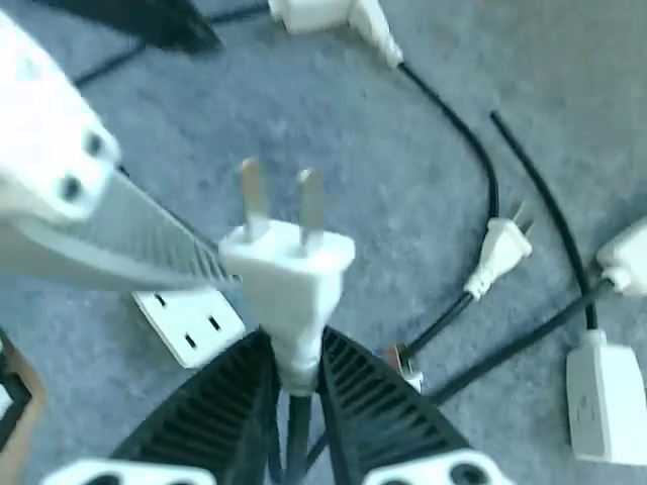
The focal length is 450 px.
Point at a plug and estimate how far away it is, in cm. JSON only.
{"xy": [290, 267], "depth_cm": 9.4}
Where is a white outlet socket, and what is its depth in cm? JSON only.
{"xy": [196, 322], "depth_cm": 19.1}
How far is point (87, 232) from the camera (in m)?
0.093
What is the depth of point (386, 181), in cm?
23.5
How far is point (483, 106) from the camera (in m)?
0.253
